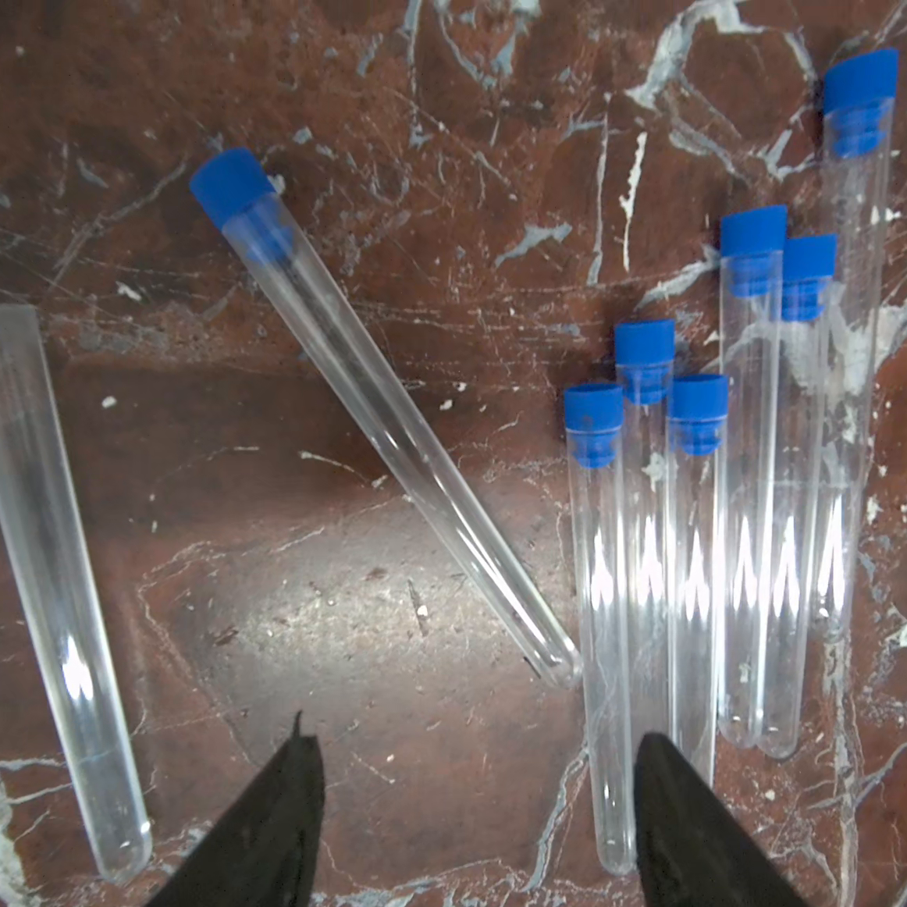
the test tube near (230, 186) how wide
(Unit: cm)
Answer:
1.5cm
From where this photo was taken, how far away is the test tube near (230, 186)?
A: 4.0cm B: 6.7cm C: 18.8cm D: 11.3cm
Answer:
D: 11.3cm
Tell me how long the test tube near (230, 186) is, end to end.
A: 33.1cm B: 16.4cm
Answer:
B: 16.4cm
